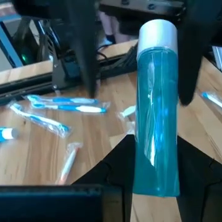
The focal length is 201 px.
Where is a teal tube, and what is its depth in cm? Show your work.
Position in the image: (154, 117)
Edges: (135, 108), (177, 108)
Size in the image = 177 - 135 = 42 px
Real size ≈ 1.9 cm
Distance = focal length × real size / size in the image = 201 × 1.9 / 42 = 9.1 cm
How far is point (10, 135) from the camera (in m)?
0.412
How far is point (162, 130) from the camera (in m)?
0.086
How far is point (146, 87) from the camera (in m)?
0.094
